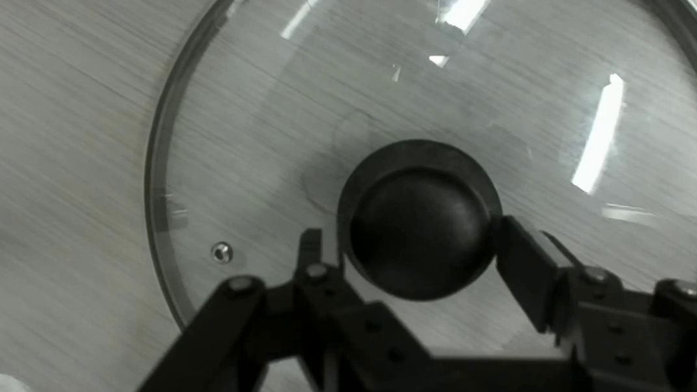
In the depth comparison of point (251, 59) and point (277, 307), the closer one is point (277, 307).
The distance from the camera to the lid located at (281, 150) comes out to 217 millimeters.
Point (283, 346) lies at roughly 116 millimeters from the camera.
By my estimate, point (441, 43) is 199 millimeters from the camera.
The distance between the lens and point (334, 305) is 110 millimeters.
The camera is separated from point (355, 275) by 215 millimeters.
